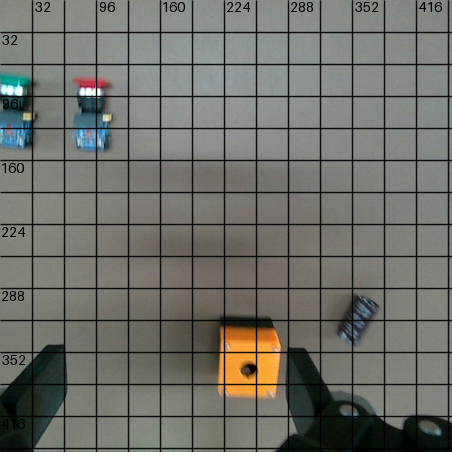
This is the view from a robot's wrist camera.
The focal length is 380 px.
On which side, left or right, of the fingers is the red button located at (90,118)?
Left.

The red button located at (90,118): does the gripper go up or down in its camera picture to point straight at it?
Up.

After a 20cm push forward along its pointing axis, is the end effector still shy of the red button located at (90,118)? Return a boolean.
True

